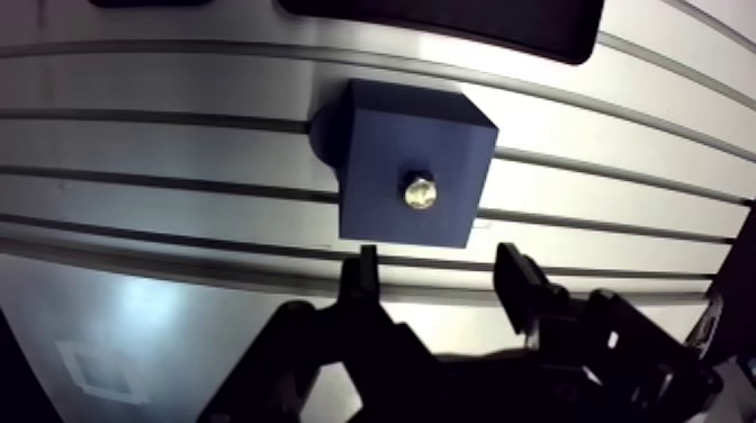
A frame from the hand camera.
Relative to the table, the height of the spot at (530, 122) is 0.0cm.
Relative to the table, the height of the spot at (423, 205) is 7.8cm.
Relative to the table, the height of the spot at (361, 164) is 7.1cm.
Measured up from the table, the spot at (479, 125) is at 6.8cm.
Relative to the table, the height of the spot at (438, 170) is 7.1cm.
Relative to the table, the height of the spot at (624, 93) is 0.0cm.
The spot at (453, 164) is 7.0cm above the table.
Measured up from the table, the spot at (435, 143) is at 7.0cm.
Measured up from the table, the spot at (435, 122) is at 7.0cm.
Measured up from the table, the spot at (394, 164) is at 7.1cm.
